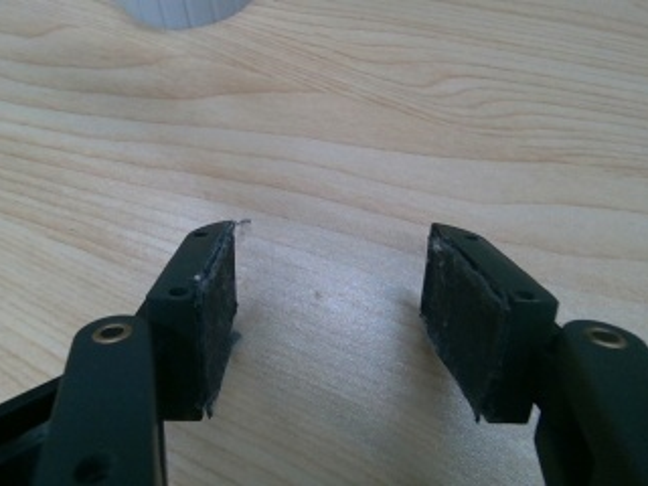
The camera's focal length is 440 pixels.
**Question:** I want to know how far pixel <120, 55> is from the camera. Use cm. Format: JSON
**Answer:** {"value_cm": 16.2}

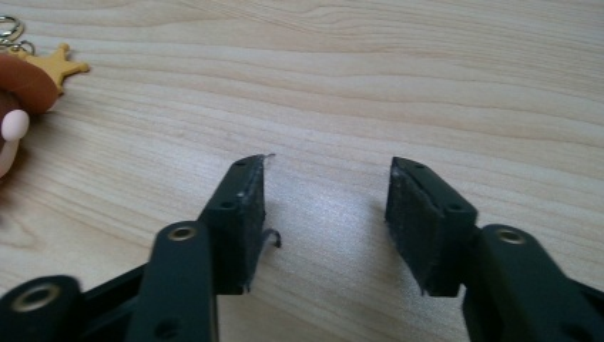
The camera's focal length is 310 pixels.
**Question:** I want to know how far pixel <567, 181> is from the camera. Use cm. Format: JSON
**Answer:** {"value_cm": 11.7}

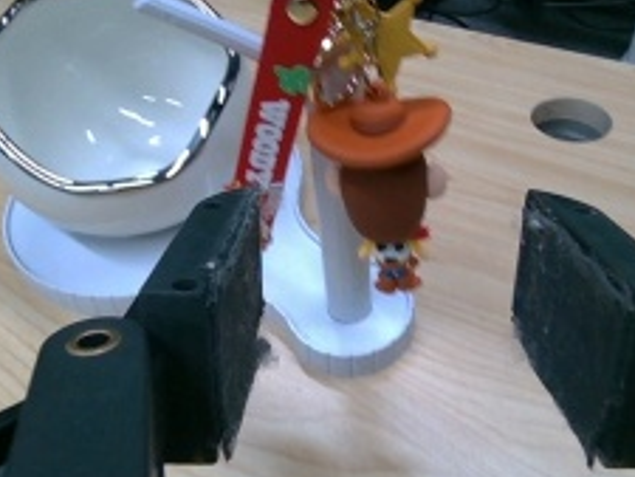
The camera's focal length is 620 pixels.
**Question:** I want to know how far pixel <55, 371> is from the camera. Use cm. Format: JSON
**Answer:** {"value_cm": 6.5}

